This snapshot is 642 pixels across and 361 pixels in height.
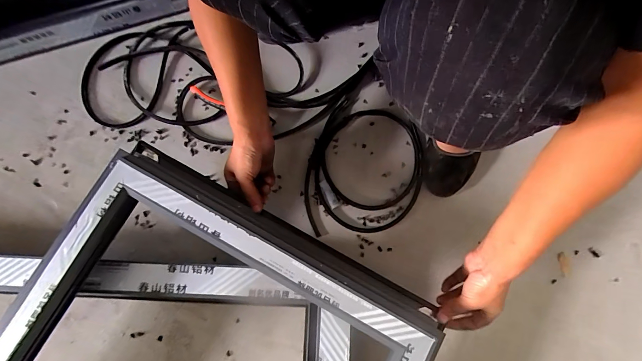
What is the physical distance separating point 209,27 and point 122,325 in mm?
505

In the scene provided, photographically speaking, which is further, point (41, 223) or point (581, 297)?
point (41, 223)

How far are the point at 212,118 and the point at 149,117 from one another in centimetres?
12.1

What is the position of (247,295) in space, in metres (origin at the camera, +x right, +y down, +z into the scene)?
(-0.110, 0.173, 0.468)

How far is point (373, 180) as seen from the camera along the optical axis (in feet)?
1.925

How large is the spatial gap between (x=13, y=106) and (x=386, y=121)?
717 millimetres

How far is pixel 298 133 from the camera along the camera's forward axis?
0.597m

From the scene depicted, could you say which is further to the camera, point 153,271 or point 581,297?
point 581,297

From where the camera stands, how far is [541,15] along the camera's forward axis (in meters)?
0.154

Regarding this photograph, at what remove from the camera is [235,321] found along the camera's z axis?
53.8 centimetres

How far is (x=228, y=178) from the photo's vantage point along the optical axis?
484 millimetres

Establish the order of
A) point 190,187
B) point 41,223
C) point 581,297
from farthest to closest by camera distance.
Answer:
1. point 41,223
2. point 581,297
3. point 190,187

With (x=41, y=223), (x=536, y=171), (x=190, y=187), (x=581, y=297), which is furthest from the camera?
(x=41, y=223)

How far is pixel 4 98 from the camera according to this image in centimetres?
60.8

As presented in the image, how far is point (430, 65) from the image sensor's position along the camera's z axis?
0.606 ft

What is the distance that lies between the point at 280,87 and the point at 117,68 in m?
0.318

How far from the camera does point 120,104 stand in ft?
1.980

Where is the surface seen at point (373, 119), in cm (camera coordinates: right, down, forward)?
(10.1, -11.8, 60.4)

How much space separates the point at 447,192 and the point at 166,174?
46.0 centimetres

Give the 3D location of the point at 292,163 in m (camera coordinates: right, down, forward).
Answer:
(-0.055, -0.032, 0.593)

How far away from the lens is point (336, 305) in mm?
395

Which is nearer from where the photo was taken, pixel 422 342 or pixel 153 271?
pixel 422 342

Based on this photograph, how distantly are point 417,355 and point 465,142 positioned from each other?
29.6 cm
